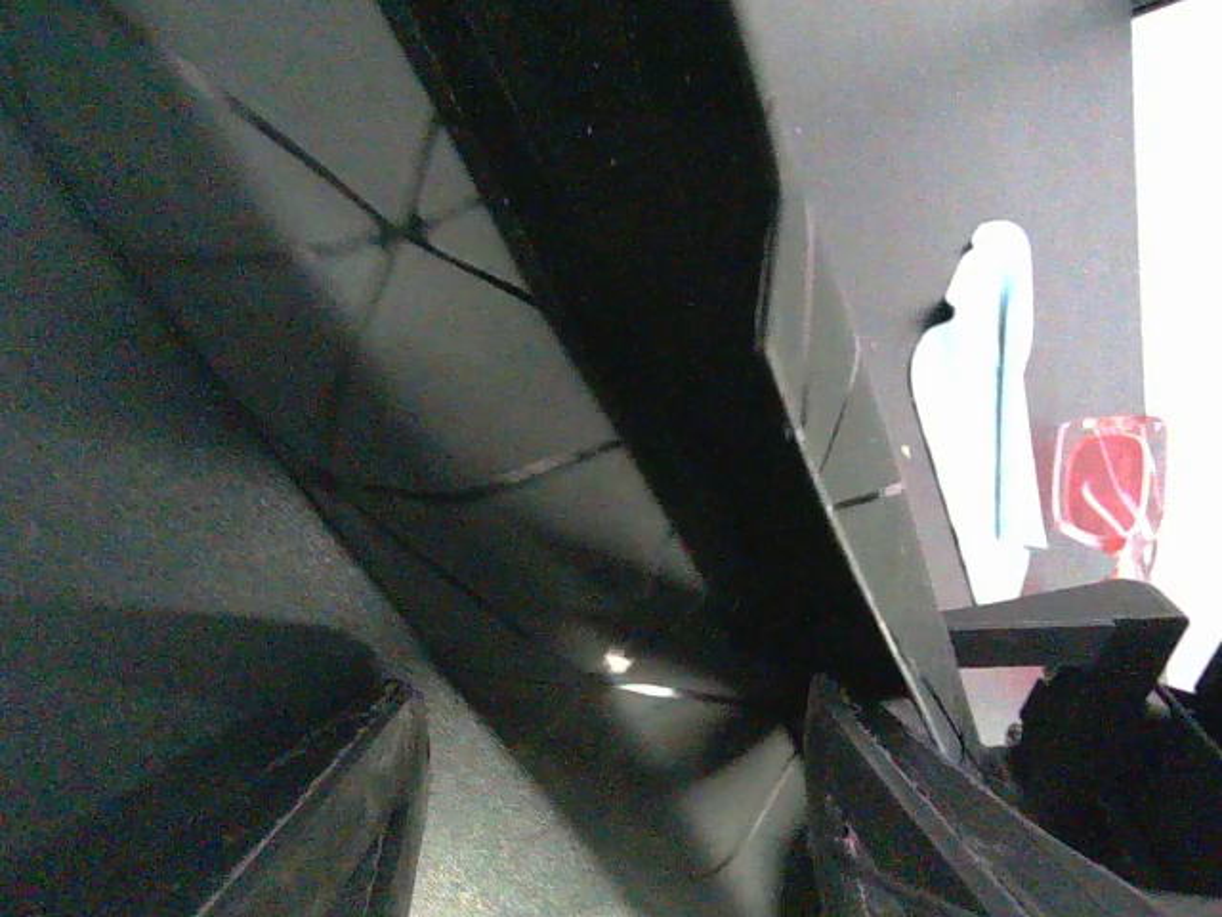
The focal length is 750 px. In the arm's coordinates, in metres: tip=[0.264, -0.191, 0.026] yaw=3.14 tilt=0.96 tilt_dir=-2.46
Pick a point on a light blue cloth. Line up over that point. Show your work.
Light blue cloth: pixel (984, 411)
Spot straight below the gripper: (505, 698)
Gap right in the image ≈ 0.225 m
Gap up in the image ≈ 0.072 m
Image right, in the arm's axes = (cos(yaw), sin(yaw)) = (cos(3.14), sin(3.14)) = (-1.000, 0.002)
Image up, in the arm's axes = (-sin(yaw), cos(yaw)) = (-0.002, -1.000)
Move = gap right × image right + gap up × image up = 0.225 × (-1.000, 0.002) + 0.072 × (-0.002, -1.000) = (-0.225, -0.072) m
New position = tip + move = (0.264, -0.191) + (-0.225, -0.072) = (0.039, -0.263) m
Length of the move = √((-0.225)² + (-0.072)²) = 0.236 m
Lined up before the move (within 0.02 m)? 0.236 ≥ 0.02, so no
